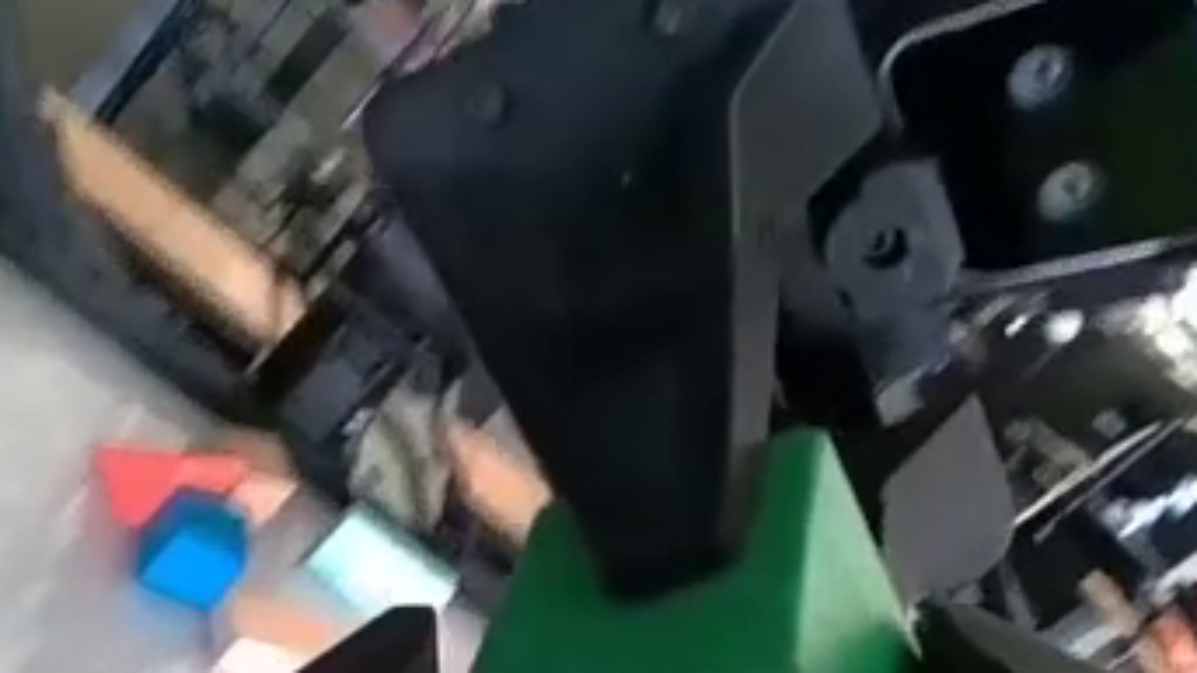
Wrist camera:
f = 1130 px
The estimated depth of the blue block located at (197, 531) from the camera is 0.41 m.
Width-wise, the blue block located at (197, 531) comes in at 0.04 m.
